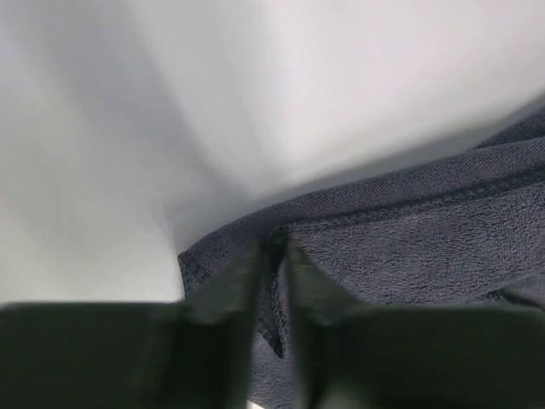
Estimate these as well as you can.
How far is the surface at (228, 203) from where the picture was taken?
Somewhere near 15.7 cm.
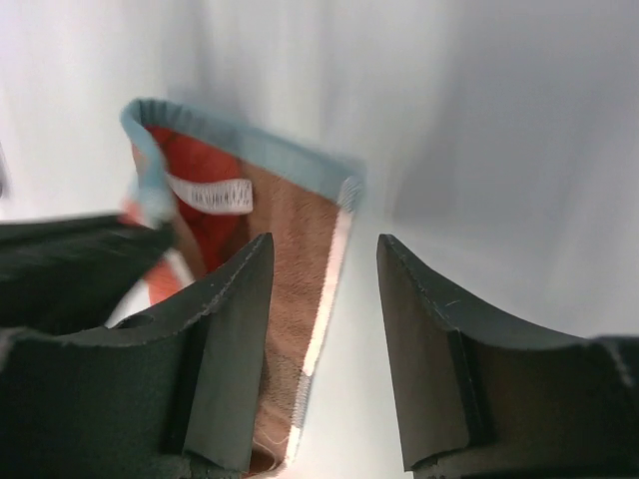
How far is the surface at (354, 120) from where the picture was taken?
Somewhere near 16.2 cm.
